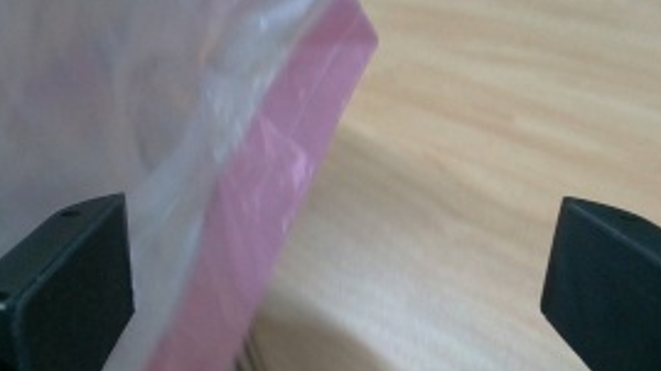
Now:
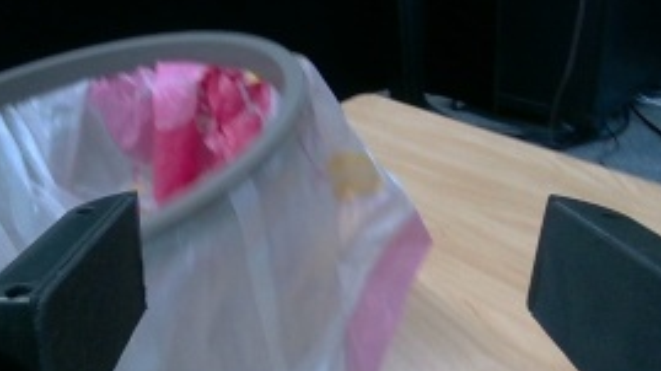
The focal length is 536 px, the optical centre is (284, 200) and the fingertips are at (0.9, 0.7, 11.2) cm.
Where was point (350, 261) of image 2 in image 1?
[227, 68]
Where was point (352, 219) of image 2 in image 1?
out of view
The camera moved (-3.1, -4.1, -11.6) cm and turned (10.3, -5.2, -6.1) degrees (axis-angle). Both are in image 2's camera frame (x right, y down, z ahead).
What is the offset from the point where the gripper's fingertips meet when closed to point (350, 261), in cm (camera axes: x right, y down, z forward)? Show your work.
Same point in image 1: (227, 68)
Lens distortion: small
Without the rotation = (227, 68) rotated by (-10.3, 5.2, 6.1) degrees = (286, 165)
Disparity in y = 165 − 261 = -96 px
Pixels from centre = 165 − 200 = -35 px
Depth = (focal length × move down − pixels from centre × move ahead) ÷ disparity = (536 × (-4.1) − (-35) × (-11.6)) ÷ (-96) = (-2197.6 − 406) ÷ (-96) = -2603.6 ÷ (-96) = 27.1 cm
Right of the camera = (x − centre x) × depth ÷ focal length = (350 − 284) × 27.1 ÷ 536 = 3.3 cm
Down from the camera = (y − centre y) × depth ÷ focal length = (261 − 200) × 27.1 ÷ 536 = 3.1 cm
From the fingertips = (right, down, depth) − fingertips = (3.3, 3.1, 27.1) − (0.9, 0.7, 11.2) = (2.4, 2.4, 15.9) cm
Between the fingers? no
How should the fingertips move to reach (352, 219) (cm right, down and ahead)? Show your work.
Same point in image 1: out of view, so can't triangulate
Depth by eye ≈ 27.7 cm
Right of the camera = (x − centre x) × depth ÷ focal length = (352 − 284) × 27.7 ÷ 536 = 3.5 cm
Down from the camera = (y − centre y) × depth ÷ focal length = (219 − 200) × 27.7 ÷ 536 = 1.0 cm
From the fingertips = (right, down, depth) − fingertips = (3.5, 1.0, 27.7) − (0.9, 0.7, 11.2) = (2.6, 0.3, 16.5) cm
Between the fingers? no
